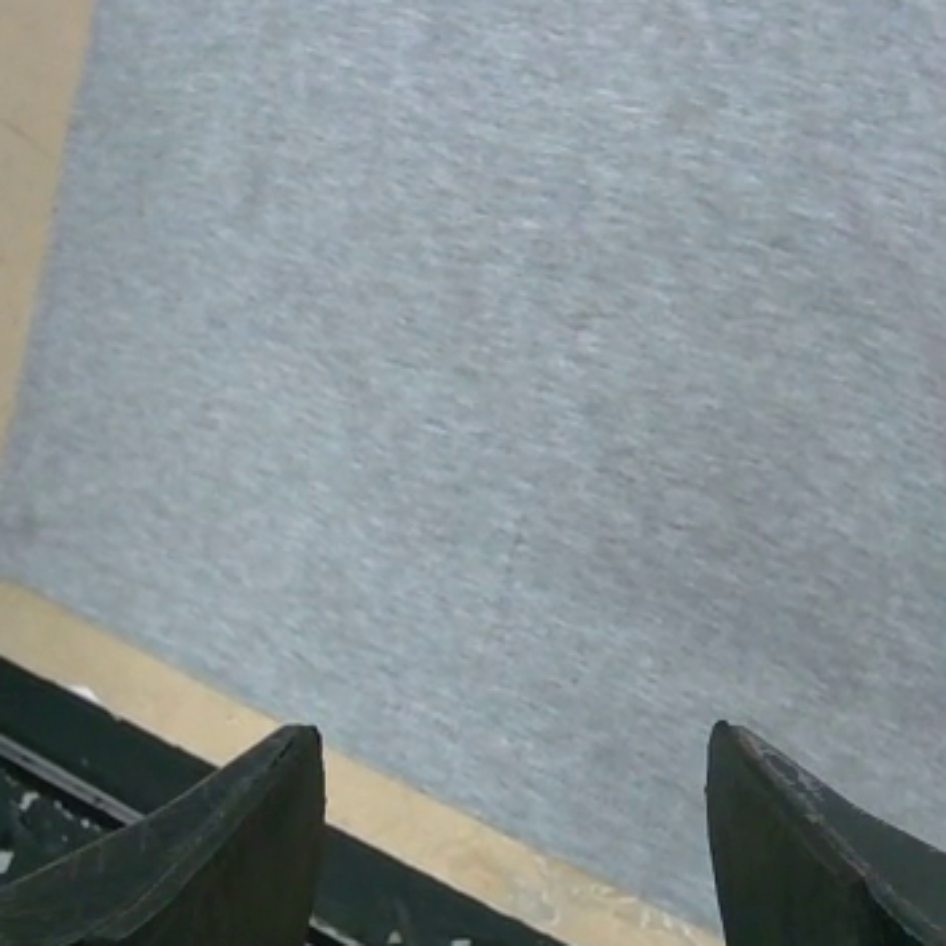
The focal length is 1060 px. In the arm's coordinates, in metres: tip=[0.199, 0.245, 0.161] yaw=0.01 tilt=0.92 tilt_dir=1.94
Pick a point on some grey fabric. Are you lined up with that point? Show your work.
Grey fabric: pixel (563, 364)
Spot straight below the gripper: (751, 667)
Error right in the picture ≈ -0.051 m
Error up in the picture ≈ 0.084 m
Picture right, in the arm's axes = (cos(yaw), sin(yaw)) = (cos(0.01), sin(0.01)) = (1.000, 0.010)
Picture up, in the arm's axes = (-sin(yaw), cos(yaw)) = (-0.010, 1.000)
Move = error right * picture right + error up * picture up = -0.051 * (1.000, 0.010) + 0.084 * (-0.010, 1.000) = (-0.052, 0.083) m
Target = tip + move = (0.199, 0.245) + (-0.052, 0.083) = (0.147, 0.328) m
Length of the move = sqrt((-0.052)^2 + 0.083^2) = 0.098 m
Lined up (within 0.02 m)? 0.098 >= 0.02, so no
